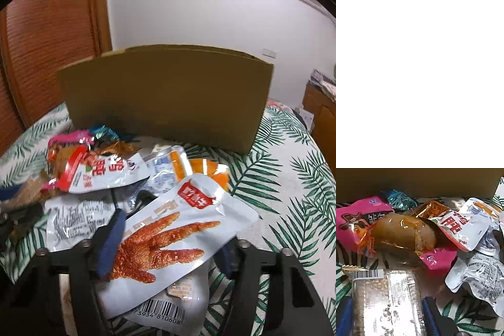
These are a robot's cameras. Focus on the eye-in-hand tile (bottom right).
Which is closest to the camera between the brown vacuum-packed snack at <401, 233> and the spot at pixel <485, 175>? brown vacuum-packed snack at <401, 233>
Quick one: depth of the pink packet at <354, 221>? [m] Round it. 0.14
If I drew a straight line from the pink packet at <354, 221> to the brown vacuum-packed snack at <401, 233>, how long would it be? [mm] 40
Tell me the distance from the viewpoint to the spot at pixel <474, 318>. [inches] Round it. 5
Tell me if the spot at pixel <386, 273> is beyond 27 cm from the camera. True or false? false
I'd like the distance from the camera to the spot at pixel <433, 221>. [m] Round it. 0.16
